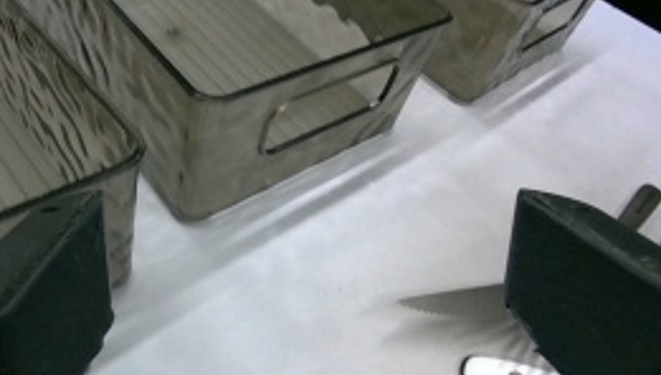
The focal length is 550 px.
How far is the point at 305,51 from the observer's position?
1.173ft

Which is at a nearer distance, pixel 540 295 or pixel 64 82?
pixel 540 295

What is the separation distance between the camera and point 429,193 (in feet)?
1.000

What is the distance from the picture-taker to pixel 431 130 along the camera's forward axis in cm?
34.3

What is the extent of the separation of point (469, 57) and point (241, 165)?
0.596 feet

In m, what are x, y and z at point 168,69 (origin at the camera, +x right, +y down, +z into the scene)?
(-0.060, -0.043, 0.197)

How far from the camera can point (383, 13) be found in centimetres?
30.8

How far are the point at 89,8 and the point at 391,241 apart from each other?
0.176 m

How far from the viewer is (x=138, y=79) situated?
0.723 feet

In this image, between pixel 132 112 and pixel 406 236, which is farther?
pixel 406 236

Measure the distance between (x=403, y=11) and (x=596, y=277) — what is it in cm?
24.1

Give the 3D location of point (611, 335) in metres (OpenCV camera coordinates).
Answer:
(0.038, 0.020, 0.081)

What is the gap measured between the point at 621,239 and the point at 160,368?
168 mm

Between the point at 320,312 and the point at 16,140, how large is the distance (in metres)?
0.163

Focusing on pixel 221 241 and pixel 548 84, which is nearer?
pixel 221 241

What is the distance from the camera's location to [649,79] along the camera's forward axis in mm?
464

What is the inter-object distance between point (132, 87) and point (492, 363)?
7.63 inches

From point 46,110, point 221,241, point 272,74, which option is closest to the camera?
point 46,110

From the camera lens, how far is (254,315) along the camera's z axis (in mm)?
227

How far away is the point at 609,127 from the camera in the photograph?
0.398m

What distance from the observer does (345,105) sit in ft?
1.087

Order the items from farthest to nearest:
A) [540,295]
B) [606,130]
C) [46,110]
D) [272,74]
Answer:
[606,130]
[272,74]
[46,110]
[540,295]

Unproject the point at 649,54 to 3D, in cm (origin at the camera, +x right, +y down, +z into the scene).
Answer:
(26.8, -11.3, 49.6)
